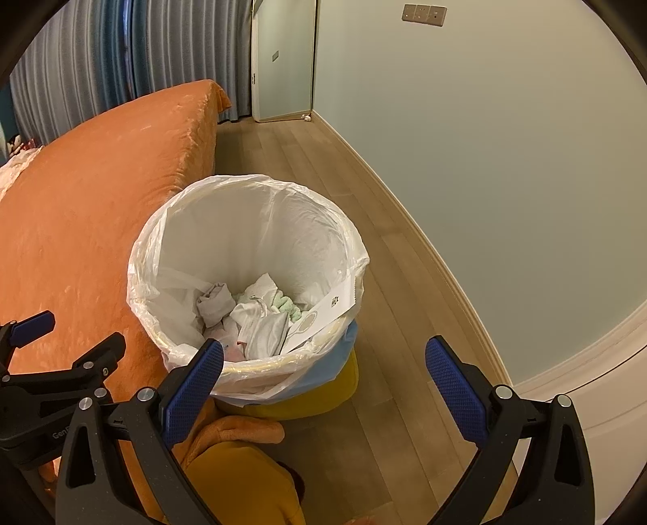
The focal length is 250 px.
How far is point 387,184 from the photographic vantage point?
1143 millimetres

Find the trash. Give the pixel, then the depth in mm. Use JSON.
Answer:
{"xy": [251, 319], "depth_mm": 347}

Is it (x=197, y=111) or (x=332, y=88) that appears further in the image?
(x=332, y=88)

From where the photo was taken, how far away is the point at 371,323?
784mm

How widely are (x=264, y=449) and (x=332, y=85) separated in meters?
1.951

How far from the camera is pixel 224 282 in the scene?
0.392m

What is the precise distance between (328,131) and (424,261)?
3.941ft

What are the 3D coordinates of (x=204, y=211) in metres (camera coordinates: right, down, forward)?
(-0.155, -0.077, 0.296)

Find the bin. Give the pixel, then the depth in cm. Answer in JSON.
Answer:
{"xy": [247, 364], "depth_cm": 17.2}

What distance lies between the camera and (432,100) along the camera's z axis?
2.293 feet

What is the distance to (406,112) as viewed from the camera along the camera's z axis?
85.4 cm

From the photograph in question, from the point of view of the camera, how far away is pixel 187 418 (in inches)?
2.63

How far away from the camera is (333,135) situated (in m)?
1.536

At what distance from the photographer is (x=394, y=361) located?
70.7cm

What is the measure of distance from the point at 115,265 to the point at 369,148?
1264mm

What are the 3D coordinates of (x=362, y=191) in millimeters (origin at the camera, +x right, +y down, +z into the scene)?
(193, -401, 1209)

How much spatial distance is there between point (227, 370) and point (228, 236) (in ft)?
0.760

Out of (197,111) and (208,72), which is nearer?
(197,111)

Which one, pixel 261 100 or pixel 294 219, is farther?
pixel 261 100

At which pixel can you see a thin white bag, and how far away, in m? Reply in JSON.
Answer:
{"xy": [259, 202], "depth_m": 0.324}
